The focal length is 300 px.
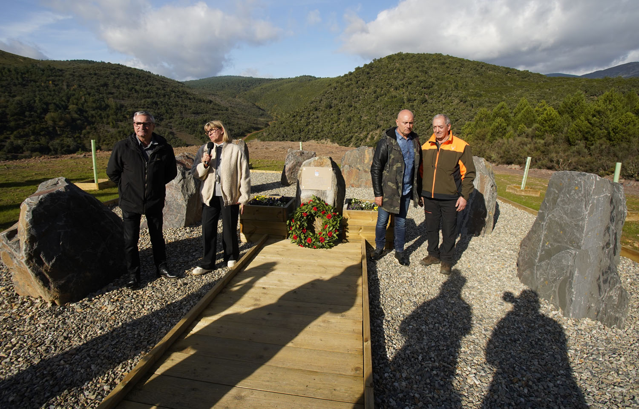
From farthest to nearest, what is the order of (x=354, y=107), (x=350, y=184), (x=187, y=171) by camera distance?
1. (x=354, y=107)
2. (x=350, y=184)
3. (x=187, y=171)

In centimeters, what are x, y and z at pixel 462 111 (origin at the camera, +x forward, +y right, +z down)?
(3819, 1802, -1168)

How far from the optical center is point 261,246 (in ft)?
17.0

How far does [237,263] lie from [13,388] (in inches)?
93.5

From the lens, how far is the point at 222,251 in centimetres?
530

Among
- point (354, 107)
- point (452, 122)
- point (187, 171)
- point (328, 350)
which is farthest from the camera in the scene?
point (354, 107)

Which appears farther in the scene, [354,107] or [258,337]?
[354,107]

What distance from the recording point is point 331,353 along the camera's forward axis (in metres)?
2.71

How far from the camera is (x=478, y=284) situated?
4.37 metres

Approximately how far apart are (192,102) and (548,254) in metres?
57.2

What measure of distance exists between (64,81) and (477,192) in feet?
172

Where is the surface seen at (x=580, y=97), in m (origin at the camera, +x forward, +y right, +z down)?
(20.31, 17.50, -7.19)

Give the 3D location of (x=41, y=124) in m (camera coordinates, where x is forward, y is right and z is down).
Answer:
(29.00, -26.66, -7.65)

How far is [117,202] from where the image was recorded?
27.3 feet

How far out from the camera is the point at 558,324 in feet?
11.2

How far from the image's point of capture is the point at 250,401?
2.20 m

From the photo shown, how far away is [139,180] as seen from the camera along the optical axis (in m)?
3.72

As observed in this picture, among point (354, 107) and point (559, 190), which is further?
point (354, 107)

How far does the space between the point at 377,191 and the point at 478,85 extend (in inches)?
1932

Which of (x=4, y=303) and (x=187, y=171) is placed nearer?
(x=4, y=303)

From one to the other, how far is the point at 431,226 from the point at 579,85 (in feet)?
148

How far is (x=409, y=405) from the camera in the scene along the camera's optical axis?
2.31m

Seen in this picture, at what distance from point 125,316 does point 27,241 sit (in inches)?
52.4
